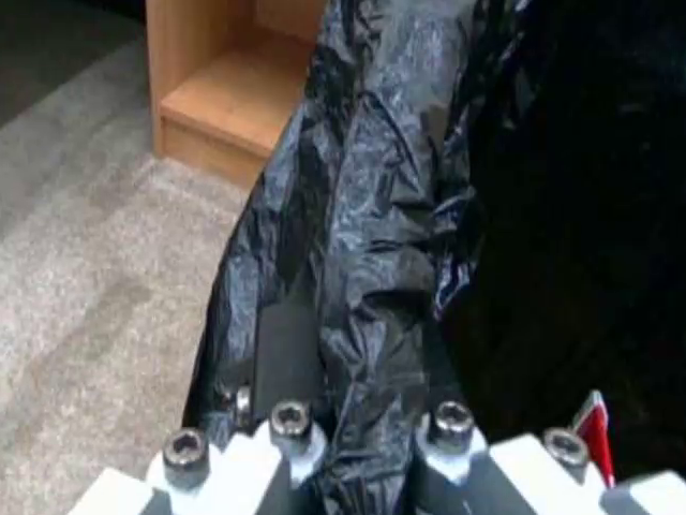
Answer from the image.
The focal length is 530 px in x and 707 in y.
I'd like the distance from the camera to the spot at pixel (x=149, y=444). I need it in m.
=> 0.471
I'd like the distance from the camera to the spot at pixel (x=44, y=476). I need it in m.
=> 0.430
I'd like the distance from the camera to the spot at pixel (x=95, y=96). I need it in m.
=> 0.844
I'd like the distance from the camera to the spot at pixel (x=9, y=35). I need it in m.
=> 0.925
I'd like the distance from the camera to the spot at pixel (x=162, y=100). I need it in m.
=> 0.740
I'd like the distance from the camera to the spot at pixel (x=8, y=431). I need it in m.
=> 0.448
